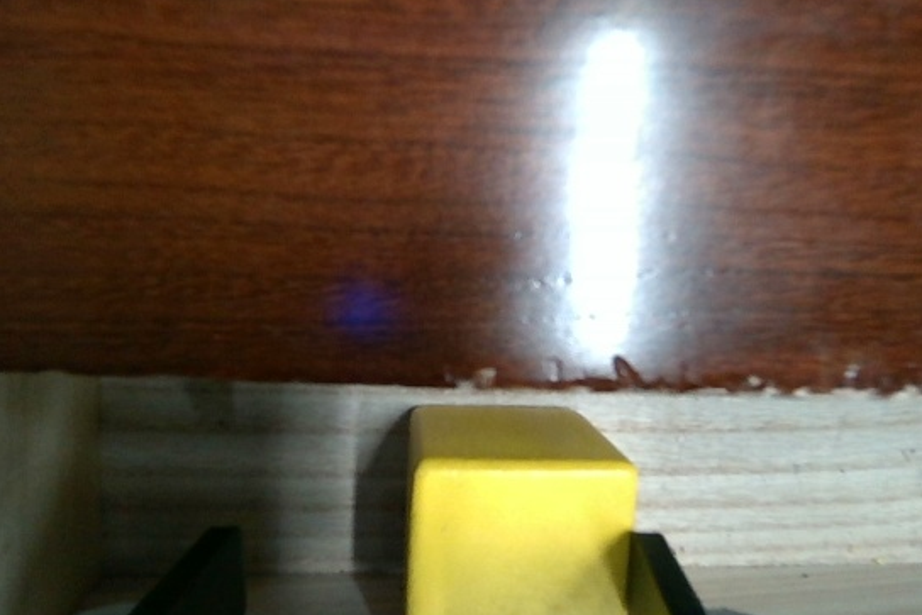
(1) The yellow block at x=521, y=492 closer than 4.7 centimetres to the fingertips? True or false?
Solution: true
